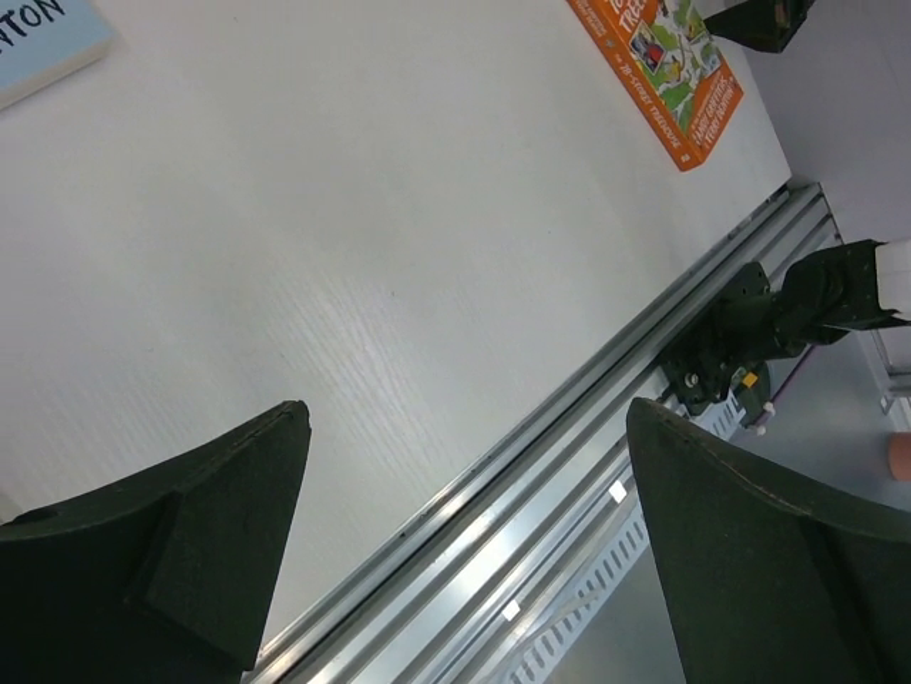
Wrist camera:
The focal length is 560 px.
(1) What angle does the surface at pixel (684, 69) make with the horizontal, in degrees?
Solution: 1
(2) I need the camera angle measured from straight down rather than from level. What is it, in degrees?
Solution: 33
